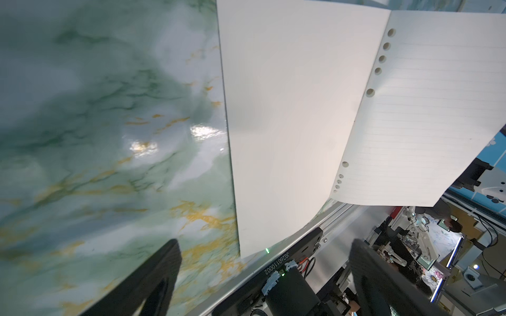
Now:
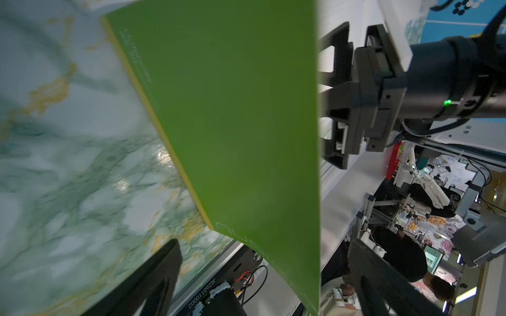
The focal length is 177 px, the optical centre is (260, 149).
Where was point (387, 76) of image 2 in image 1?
out of view
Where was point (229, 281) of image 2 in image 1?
[296, 261]
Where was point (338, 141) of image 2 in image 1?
moved
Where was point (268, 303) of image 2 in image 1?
hidden
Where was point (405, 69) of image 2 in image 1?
out of view
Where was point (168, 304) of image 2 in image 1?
on the gripper
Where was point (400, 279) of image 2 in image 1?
on the gripper
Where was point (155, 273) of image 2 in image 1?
on the gripper
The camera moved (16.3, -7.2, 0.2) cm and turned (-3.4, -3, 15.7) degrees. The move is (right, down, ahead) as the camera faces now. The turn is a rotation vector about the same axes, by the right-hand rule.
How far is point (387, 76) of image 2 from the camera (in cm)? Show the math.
Match in image 1: out of view, so can't triangulate
Estimated depth ~ 12.3 cm
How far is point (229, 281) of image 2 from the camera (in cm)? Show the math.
Match in image 1: (296, 261)
Lens distortion: small, but non-square pixels can throw off triangulation
Estimated depth ~ 29.3 cm
